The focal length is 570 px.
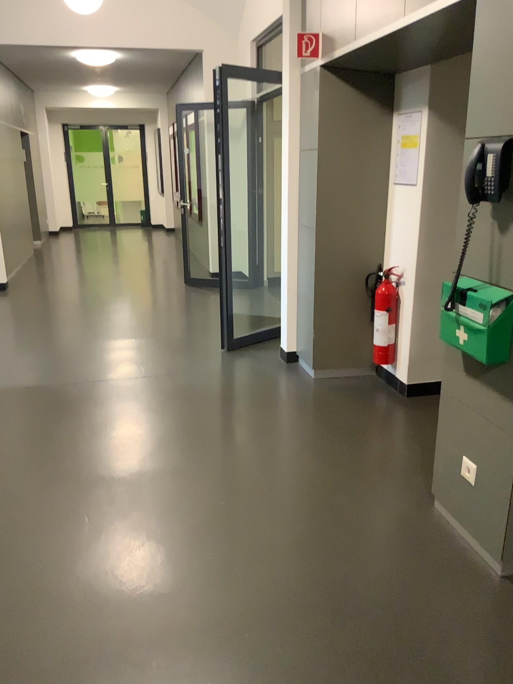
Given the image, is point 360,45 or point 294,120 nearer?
point 360,45

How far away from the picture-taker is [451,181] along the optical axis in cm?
335

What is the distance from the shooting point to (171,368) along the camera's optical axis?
14.2ft

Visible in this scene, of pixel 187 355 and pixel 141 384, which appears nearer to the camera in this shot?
pixel 141 384

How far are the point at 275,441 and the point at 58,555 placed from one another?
1.33 metres

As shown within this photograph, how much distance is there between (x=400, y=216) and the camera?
379 cm

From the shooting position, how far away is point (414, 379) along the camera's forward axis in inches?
150

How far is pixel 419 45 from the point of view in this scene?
2.93 metres

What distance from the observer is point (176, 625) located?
1934 millimetres

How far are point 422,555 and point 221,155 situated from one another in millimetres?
3226

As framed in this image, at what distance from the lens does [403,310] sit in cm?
371

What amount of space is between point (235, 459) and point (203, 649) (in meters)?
1.23

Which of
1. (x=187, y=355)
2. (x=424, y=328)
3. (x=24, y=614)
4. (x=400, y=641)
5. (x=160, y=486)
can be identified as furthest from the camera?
(x=187, y=355)

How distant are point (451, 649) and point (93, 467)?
186 centimetres

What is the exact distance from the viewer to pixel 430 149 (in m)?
3.36

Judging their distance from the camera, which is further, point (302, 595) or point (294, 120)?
point (294, 120)

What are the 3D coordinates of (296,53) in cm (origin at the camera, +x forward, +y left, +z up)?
(359, -26, 177)

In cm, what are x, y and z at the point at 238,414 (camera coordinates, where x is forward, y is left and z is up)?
(356, 11, -50)

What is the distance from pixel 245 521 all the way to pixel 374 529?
0.55 m

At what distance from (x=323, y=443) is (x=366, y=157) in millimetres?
1888

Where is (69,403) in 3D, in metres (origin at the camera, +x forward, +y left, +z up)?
(3.72, 1.22, -0.45)

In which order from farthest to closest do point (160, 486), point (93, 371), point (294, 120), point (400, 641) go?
1. point (93, 371)
2. point (294, 120)
3. point (160, 486)
4. point (400, 641)

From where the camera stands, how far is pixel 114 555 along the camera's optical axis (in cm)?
228
